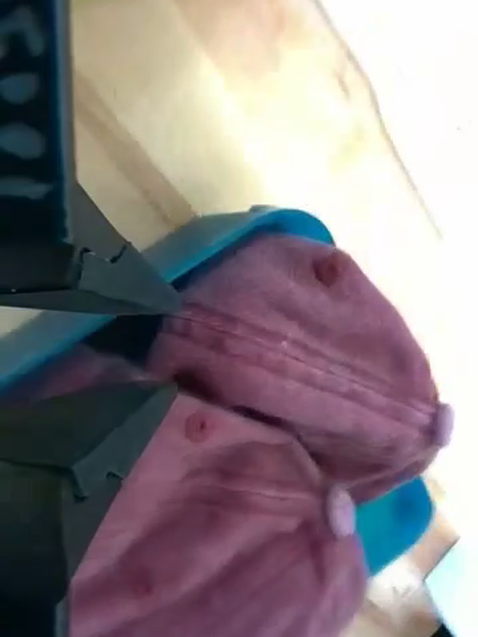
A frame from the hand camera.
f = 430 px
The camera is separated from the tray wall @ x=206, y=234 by 15 cm.
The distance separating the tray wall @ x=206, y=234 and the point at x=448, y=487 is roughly 29 cm.
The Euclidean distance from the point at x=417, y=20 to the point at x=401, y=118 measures 4 cm.
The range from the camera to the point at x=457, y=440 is 31 cm.
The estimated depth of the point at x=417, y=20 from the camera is 19 cm.
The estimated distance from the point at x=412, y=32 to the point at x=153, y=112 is 12 cm.
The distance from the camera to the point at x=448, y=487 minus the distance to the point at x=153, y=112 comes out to 16 cm.
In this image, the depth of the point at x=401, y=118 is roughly 20 cm.
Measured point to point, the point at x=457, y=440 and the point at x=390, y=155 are 21 cm apart.
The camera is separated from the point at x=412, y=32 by 19 cm.
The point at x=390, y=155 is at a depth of 21 cm.
